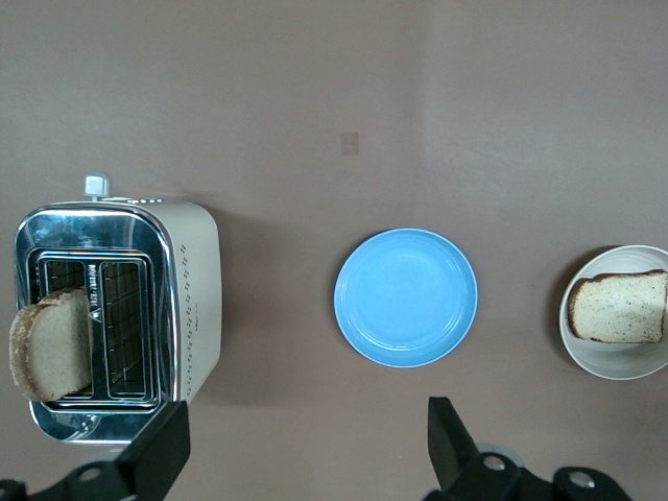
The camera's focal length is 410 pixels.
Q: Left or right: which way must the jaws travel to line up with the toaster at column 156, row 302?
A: Looks like left.
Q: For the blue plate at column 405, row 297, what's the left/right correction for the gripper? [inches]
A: Probably 4 in to the right.
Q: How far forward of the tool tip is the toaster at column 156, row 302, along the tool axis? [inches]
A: About 9 in.
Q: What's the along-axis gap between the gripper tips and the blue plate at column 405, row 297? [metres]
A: The blue plate at column 405, row 297: 0.41 m.
